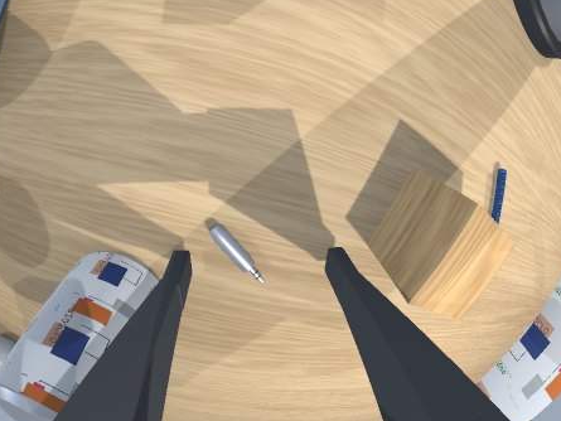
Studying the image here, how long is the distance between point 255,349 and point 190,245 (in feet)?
0.345

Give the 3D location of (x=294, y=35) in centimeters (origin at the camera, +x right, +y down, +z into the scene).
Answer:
(0.9, -8.2, 10.7)

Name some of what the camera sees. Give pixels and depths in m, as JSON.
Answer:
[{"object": "plug", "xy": [233, 251], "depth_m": 0.139}, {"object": "bolt", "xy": [498, 194], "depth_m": 0.150}, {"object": "block", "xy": [439, 246], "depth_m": 0.105}, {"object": "can", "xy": [69, 337], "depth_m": 0.076}]

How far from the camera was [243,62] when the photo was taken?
0.359ft

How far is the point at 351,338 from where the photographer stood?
0.196 metres

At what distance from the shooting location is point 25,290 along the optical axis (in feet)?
0.472

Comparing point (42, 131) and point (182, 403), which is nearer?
point (42, 131)

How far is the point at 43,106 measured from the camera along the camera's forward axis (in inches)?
3.85

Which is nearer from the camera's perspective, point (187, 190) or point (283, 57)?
point (283, 57)

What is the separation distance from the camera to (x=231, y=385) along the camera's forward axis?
0.687 feet

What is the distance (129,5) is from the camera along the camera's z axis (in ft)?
0.287

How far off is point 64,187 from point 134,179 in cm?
4.9

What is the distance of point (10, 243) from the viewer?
126 mm

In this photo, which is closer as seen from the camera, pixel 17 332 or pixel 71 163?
pixel 71 163

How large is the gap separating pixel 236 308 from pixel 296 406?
0.591 ft

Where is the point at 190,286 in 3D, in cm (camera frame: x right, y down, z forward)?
(-5.6, 4.8, 15.6)

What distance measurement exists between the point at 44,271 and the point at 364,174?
0.759 feet

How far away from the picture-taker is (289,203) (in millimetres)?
141
